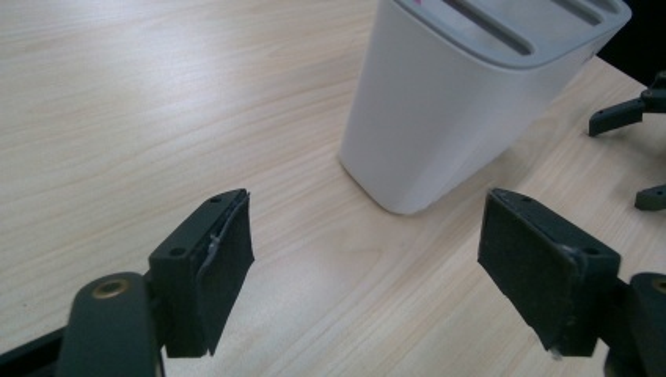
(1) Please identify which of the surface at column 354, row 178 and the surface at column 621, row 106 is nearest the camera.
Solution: The surface at column 354, row 178
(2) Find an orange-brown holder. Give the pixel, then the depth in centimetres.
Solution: No orange-brown holder in view
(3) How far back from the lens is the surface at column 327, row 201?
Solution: About 20.8 centimetres
